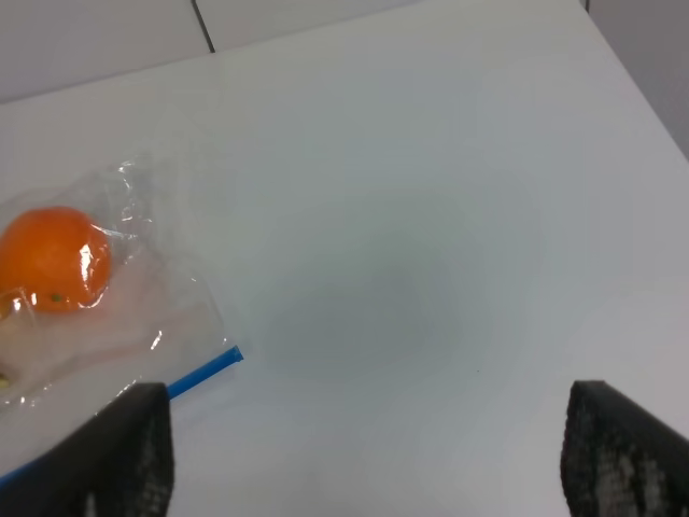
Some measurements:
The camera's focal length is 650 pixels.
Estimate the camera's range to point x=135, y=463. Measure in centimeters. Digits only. 10.6
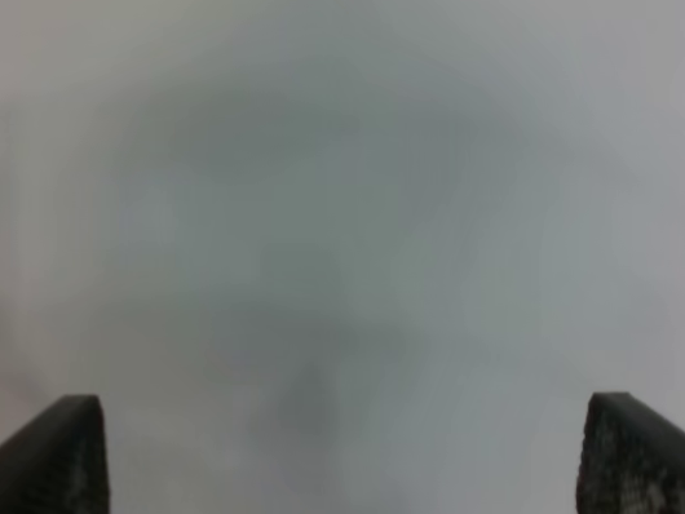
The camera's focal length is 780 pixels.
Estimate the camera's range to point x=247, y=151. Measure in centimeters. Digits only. 27.7
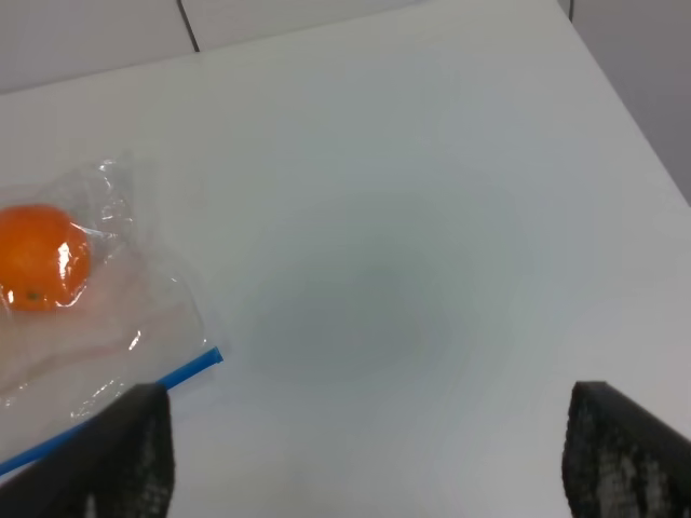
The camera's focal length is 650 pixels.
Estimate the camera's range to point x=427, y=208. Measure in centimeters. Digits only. 48.8
